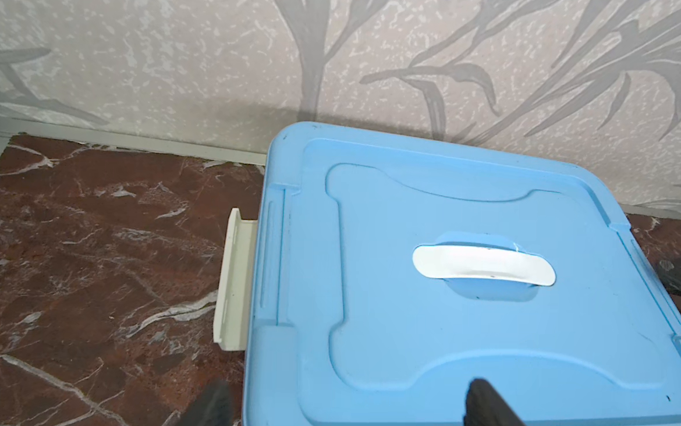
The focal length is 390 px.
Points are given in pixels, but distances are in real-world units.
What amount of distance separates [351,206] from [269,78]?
0.815 ft

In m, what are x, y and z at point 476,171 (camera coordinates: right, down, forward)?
(0.128, -0.037, 0.362)

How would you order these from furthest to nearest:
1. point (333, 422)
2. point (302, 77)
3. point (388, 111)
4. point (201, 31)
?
point (388, 111) → point (302, 77) → point (201, 31) → point (333, 422)

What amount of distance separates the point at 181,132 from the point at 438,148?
349mm

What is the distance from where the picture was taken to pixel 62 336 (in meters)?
0.363

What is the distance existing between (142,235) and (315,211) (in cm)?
24.3

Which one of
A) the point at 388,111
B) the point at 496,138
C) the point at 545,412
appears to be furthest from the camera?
the point at 496,138

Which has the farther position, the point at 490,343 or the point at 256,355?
the point at 490,343

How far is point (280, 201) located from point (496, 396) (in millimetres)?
217

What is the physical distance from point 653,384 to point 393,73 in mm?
375

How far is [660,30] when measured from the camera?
46.2cm

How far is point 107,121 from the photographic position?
0.499m

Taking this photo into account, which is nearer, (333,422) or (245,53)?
(333,422)

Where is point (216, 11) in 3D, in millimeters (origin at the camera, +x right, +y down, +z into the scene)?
(-130, -200, 401)

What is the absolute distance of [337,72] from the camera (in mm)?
473

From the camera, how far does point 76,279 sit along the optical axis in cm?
39.0

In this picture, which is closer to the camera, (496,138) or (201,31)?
(201,31)

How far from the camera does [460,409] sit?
240mm

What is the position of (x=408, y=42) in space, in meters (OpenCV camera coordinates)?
(0.081, -0.190, 0.448)

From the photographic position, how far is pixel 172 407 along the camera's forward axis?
0.358 m

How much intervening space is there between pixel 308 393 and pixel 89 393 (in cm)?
23.6

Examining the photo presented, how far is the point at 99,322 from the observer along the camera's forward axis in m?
0.377

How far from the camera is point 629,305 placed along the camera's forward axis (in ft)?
1.059
